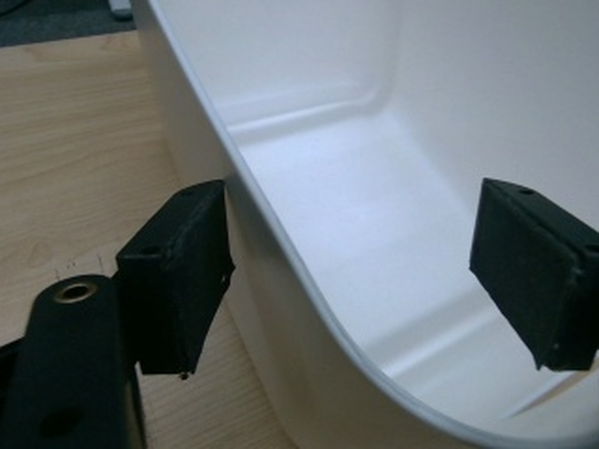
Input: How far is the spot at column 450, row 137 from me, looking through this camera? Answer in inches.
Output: 10.9 in
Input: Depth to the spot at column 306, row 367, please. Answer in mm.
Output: 101 mm
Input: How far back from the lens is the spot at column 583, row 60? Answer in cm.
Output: 20.1 cm
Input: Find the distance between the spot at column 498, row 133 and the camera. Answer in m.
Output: 0.246 m
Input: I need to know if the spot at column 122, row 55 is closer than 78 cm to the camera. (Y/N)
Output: Y
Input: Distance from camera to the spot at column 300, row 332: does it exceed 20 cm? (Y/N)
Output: N
